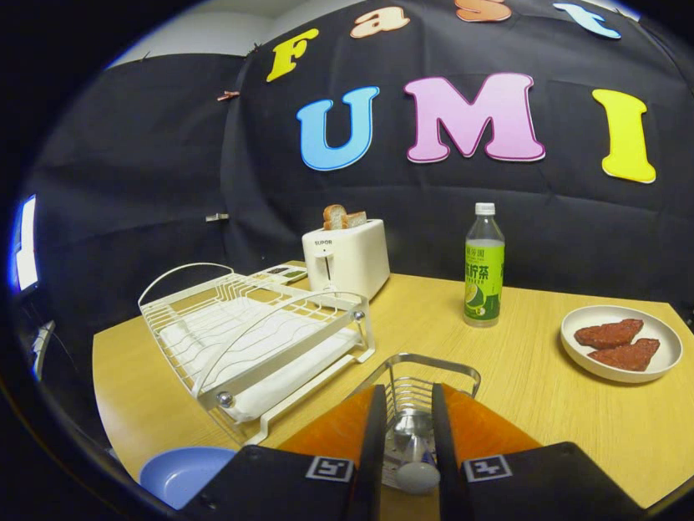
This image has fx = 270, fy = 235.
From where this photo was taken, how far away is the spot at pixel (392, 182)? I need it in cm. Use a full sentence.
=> From the lens, the spot at pixel (392, 182) is about 69.4 cm away.
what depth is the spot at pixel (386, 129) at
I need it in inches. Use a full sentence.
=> The camera sees the spot at pixel (386, 129) at a depth of 26.2 in.
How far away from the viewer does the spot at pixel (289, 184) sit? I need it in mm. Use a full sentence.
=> Relative to the camera, the spot at pixel (289, 184) sits at a depth of 929 mm.
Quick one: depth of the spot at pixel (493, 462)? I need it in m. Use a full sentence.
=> Relative to the camera, the spot at pixel (493, 462) sits at a depth of 0.049 m.
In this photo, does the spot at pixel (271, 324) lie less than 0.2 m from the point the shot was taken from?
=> no
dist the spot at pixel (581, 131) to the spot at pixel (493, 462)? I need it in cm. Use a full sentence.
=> The actual distance between the spot at pixel (581, 131) and the spot at pixel (493, 462) is close to 71.8 cm.
